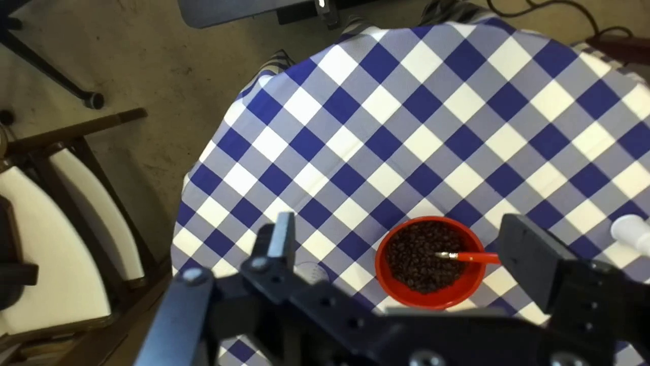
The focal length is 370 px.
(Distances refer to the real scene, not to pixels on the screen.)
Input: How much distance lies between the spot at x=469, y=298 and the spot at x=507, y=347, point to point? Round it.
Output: Approx. 24 in
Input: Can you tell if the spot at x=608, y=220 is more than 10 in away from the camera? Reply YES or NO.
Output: YES
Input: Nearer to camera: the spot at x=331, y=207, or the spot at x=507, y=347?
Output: The spot at x=507, y=347
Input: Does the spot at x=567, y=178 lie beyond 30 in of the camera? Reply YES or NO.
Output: NO
